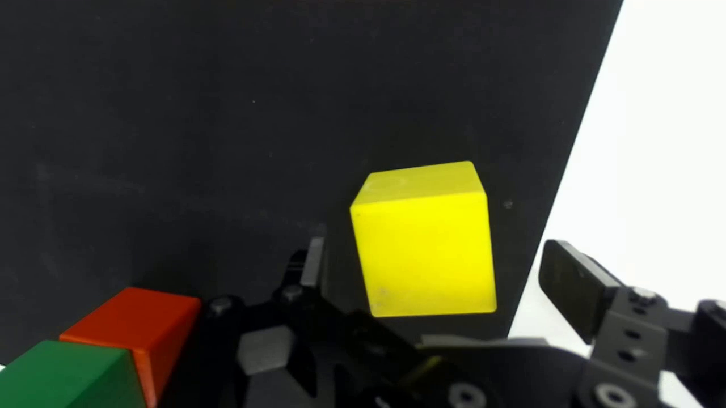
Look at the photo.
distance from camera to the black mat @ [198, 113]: 197 mm
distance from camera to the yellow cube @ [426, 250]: 145 mm
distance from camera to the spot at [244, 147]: 198 mm
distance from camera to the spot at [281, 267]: 218 mm
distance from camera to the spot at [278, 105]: 188 mm
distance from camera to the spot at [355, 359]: 85 mm
